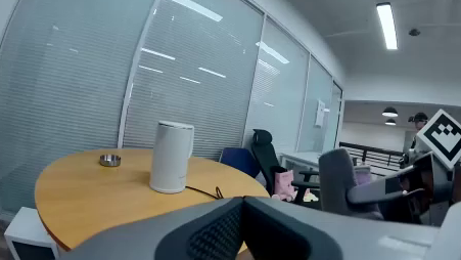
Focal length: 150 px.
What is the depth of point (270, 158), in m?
1.605
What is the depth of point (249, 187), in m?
0.738
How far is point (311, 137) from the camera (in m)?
2.666
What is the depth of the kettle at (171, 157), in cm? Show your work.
Actual size ≈ 13.1 cm
Edge pixels: (153, 155), (189, 160)
Apparent size = sqrt((189 - 153)^2 + (160 - 155)^2) = 36 px
Distance = focal length * actual size / apparent size = 150 * 13.1 / 36 = 54.6 cm
